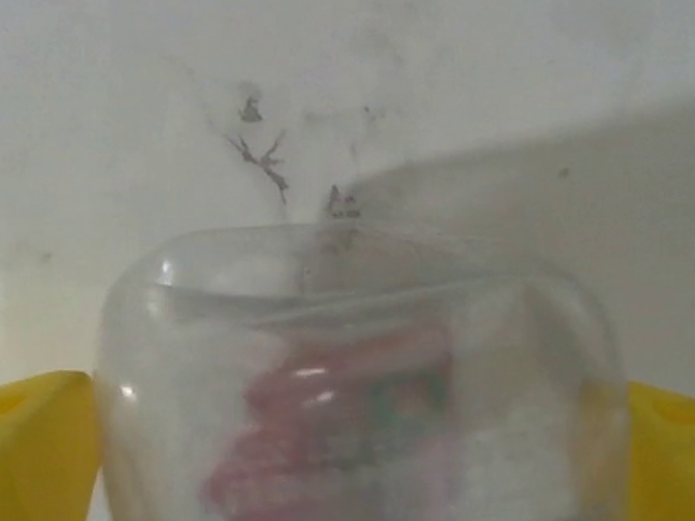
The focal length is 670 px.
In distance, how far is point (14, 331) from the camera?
10.1 centimetres

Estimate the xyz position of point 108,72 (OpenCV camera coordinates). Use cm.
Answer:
(-3.4, -2.7, 9.3)

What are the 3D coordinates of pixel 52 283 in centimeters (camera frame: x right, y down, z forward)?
(-4.4, 0.3, 10.0)

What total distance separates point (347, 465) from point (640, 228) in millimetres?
62

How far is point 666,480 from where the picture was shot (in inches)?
2.84

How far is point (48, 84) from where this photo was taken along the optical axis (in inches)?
3.62

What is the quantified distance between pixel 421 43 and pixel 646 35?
0.036 metres

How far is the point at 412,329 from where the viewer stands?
0.320 feet

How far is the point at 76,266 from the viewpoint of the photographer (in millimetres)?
100

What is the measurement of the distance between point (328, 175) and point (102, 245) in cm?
3.6

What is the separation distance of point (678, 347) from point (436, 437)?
5.3cm

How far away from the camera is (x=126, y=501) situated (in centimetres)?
10.0

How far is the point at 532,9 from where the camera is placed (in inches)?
3.91

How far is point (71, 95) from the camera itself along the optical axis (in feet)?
0.305

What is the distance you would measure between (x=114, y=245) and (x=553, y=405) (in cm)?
7.0

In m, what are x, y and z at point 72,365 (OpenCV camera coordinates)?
(-0.043, 0.016, 0.104)

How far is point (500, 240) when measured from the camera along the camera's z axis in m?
0.109

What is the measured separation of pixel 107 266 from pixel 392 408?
4.7cm
